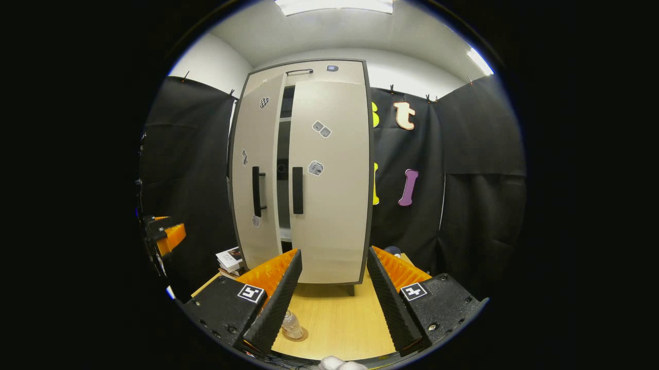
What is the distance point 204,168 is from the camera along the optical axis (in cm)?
80.8

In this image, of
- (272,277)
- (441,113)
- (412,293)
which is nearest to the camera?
(412,293)

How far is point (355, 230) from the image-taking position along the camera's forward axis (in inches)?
18.49

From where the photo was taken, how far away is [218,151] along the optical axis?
89.8 centimetres

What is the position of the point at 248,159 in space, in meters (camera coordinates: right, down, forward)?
(-0.256, -0.136, 0.430)

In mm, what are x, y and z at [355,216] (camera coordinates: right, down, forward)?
(77, 65, 462)

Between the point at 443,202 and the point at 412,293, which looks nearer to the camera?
the point at 412,293

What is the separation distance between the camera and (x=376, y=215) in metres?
1.05

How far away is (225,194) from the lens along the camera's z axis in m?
1.01

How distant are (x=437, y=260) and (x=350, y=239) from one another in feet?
3.71

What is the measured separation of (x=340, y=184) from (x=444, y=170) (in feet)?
3.42

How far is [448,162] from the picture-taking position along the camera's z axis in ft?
2.98

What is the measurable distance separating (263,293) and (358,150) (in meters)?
0.44

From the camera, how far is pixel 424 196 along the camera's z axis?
1.01 m

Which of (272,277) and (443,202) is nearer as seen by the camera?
(272,277)

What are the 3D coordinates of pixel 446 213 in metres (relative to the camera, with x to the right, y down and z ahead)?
(0.936, 0.143, 0.972)

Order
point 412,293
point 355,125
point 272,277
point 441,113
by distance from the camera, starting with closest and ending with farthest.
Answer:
point 412,293
point 272,277
point 355,125
point 441,113

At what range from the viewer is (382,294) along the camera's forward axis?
87 mm

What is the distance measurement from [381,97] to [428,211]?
106.5 cm

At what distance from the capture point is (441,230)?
3.310ft

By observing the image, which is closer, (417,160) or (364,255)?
(364,255)

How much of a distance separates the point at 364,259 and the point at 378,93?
47.94 inches

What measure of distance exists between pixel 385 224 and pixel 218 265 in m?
1.39
